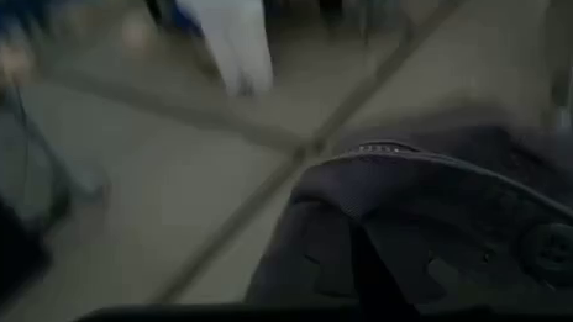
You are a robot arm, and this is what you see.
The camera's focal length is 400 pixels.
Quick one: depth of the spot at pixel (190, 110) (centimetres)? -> 223.8 centimetres
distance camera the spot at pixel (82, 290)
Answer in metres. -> 1.539 metres
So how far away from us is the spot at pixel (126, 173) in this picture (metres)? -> 2.003 metres
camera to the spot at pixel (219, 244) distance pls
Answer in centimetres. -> 154.9 centimetres
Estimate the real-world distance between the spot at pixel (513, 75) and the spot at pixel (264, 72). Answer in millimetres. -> 1285 millimetres
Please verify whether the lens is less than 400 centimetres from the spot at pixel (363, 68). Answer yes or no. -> yes
